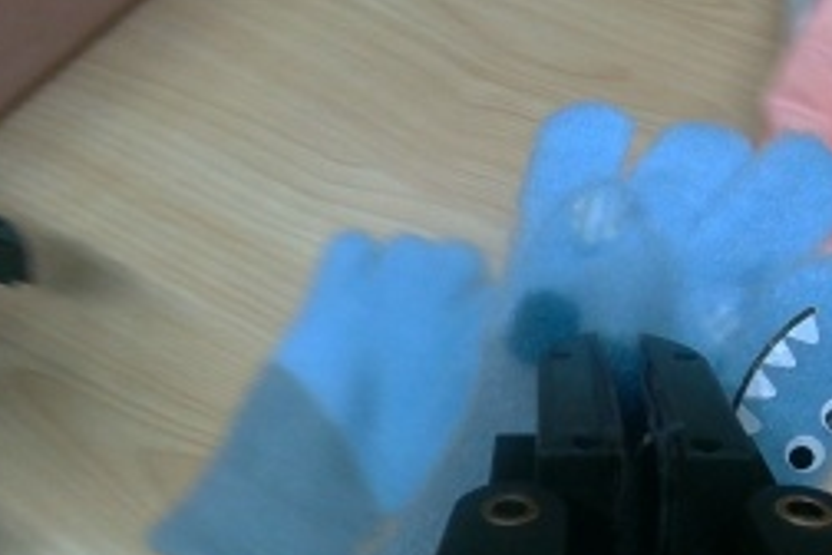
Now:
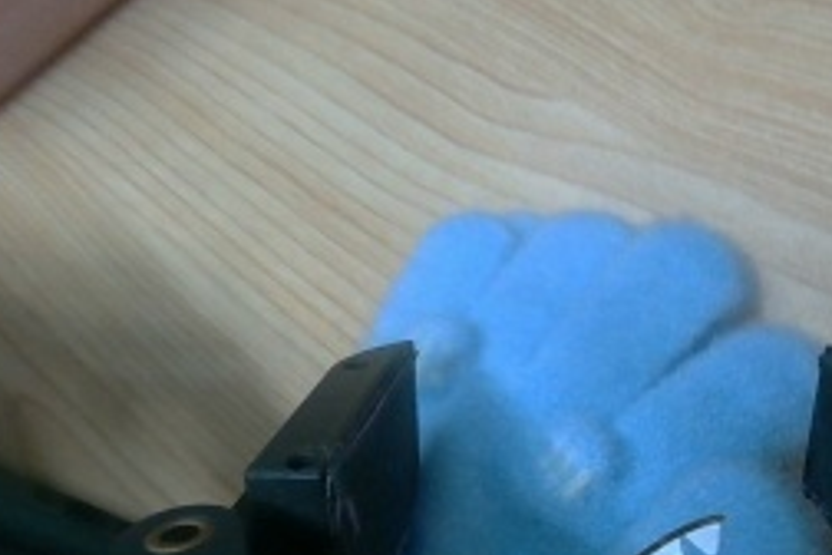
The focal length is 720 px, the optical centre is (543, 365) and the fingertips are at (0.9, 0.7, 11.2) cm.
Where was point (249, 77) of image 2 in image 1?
[149, 153]
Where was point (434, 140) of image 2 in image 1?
[292, 193]
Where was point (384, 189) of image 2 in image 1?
[265, 225]
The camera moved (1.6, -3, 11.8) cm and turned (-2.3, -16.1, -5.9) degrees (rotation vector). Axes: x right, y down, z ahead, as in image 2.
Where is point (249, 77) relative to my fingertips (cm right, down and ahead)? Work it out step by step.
In image 1: (149, 153)
Lens distortion: small
Without the rotation = (149, 153) rotated by (2.3, 16.1, 5.9) degrees = (401, 117)
Parallax in x = 401 − 249 = 152 px
Pixels from centre = 401 − 543 = -142 px
Depth = (focal length × move right − pixels from centre × move ahead) ÷ parallax = (720 × 1.6 − (-142) × 11.8) ÷ 152 = (1152 − (-1675.6)) ÷ 152 = 2827.6 ÷ 152 = 18.6 cm
Right of the camera = (x − centre x) × depth ÷ focal length = (249 − 543) × 18.6 ÷ 720 = -7.6 cm
Down from the camera = (y − centre y) × depth ÷ focal length = (77 − 365) × 18.6 ÷ 720 = -7.4 cm
From the fingertips = (right, down, depth) − fingertips = (-7.6, -7.4, 18.6) − (0.9, 0.7, 11.2) = (-8.5, -8.1, 7.4) cm
If I closed now, would that point be between the fingertips? no
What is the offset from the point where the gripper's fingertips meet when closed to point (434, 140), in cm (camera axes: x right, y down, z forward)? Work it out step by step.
In image 1: (292, 193)
Lens distortion: small
Without the rotation = (292, 193) rotated by (2.3, 16.1, 5.9) degrees = (521, 158)
Parallax in x = 521 − 434 = 87 px
Pixels from centre = 521 − 543 = -22 px
Depth = (focal length × move right − pixels from centre × move ahead) ÷ parallax = (720 × 1.6 − (-22) × 11.8) ÷ 87 = (1152 − (-259.6)) ÷ 87 = 1411.6 ÷ 87 = 16.2 cm
Right of the camera = (x − centre x) × depth ÷ focal length = (434 − 543) × 16.2 ÷ 720 = -2.5 cm
Down from the camera = (y − centre y) × depth ÷ focal length = (140 − 365) × 16.2 ÷ 720 = -5.1 cm
From the fingertips = (right, down, depth) − fingertips = (-2.5, -5.1, 16.2) − (0.9, 0.7, 11.2) = (-3.4, -5.8, 5.0) cm
If I closed now, would that point be between the fingertips? no
